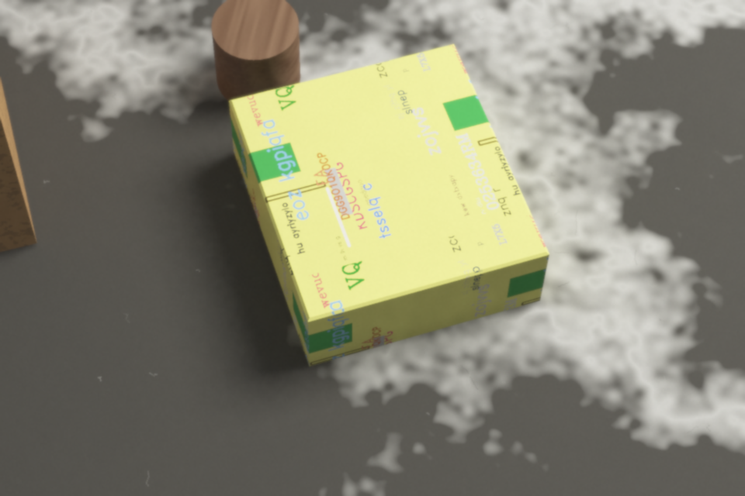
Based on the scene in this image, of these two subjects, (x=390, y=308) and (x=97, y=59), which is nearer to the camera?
(x=390, y=308)

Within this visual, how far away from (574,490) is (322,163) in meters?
0.12

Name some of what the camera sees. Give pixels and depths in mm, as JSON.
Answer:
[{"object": "box", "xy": [386, 203], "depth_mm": 505}]

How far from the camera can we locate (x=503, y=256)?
49.6cm

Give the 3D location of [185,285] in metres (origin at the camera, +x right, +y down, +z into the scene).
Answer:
(-0.058, 0.012, 0.522)

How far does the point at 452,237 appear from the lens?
1.637 feet

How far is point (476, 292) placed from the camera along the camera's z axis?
19.78 inches

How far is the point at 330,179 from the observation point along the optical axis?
0.51m

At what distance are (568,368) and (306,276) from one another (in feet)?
0.28

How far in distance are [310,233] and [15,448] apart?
0.11 m

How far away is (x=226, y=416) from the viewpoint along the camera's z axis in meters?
0.50

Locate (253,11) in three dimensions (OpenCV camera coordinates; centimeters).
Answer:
(-3.9, -7.8, 54.7)

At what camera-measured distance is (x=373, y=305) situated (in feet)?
1.60

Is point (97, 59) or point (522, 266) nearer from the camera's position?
point (522, 266)

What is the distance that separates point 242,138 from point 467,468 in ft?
0.41

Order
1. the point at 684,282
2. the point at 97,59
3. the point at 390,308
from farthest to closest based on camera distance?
the point at 97,59
the point at 684,282
the point at 390,308

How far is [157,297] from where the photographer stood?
52.0cm

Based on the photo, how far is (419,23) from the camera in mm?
580
